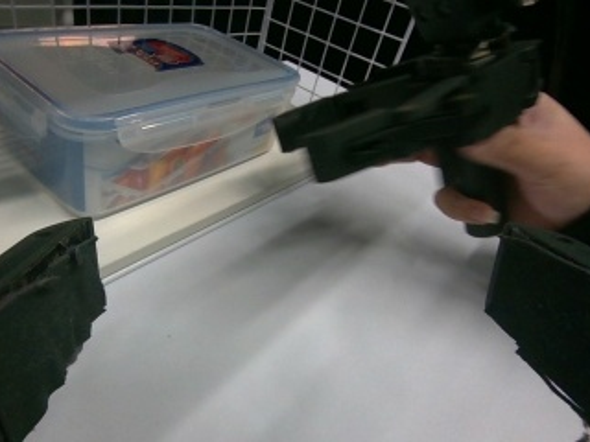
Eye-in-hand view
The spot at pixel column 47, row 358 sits 6 cm from the camera.
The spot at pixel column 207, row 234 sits 27 cm from the camera.
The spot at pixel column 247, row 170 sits 31 cm from the camera.
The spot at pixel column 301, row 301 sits 24 cm from the camera.
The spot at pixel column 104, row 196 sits 22 cm from the camera.
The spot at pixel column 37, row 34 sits 24 cm from the camera.
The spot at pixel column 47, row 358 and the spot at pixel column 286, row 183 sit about 27 cm from each other.
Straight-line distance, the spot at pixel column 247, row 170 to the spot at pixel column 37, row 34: 17 cm.
